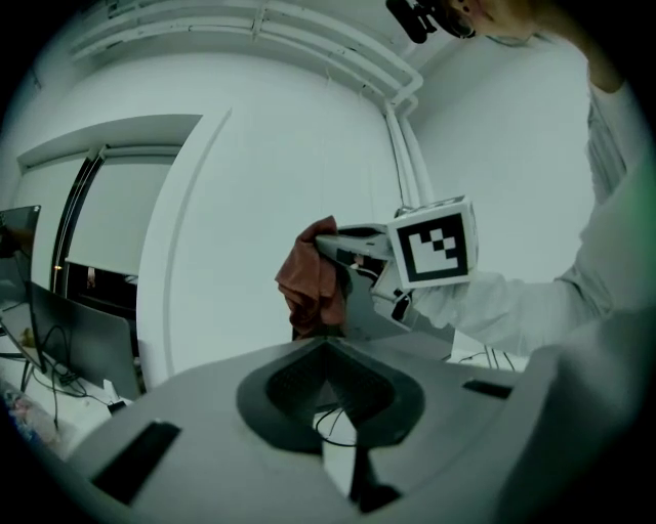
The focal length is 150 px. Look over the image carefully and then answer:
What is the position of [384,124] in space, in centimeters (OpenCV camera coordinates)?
(47.0, -113.4, 97.7)

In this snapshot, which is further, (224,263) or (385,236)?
(224,263)

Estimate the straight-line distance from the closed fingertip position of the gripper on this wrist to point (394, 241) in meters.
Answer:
0.09

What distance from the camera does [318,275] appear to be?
22.2 centimetres

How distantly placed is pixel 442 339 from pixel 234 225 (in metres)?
0.79

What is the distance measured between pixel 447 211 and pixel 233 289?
499mm

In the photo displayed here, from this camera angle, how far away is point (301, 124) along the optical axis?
61.2cm

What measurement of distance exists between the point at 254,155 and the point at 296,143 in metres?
0.20

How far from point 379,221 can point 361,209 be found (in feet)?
0.39

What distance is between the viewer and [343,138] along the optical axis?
0.72 m

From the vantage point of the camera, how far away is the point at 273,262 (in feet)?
1.57

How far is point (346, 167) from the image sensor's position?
0.69 metres

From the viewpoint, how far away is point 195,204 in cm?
38.5

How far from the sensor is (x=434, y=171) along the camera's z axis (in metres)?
0.94

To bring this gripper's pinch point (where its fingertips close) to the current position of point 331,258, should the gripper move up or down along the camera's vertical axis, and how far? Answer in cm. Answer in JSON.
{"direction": "up", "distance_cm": 5.8}

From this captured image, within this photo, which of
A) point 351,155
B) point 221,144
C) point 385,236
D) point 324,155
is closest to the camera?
point 385,236

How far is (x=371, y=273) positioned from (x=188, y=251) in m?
0.50

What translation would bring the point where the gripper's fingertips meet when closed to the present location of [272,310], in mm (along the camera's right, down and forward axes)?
(-180, 98, 343)

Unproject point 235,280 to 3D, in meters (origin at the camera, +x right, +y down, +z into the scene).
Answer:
(-0.274, 0.057, 0.419)

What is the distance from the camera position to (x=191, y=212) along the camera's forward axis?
37.8cm

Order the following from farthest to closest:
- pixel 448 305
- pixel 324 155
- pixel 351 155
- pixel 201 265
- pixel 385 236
pixel 351 155
pixel 324 155
pixel 201 265
pixel 385 236
pixel 448 305

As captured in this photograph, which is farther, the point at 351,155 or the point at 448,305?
the point at 351,155

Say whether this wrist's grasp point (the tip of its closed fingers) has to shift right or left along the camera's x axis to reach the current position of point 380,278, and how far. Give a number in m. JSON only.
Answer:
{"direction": "right", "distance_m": 0.048}

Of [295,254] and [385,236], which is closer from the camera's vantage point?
[385,236]

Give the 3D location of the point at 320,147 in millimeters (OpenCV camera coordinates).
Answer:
(-34, -543, 636)

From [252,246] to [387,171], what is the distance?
883mm

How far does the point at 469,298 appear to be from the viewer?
0.12m
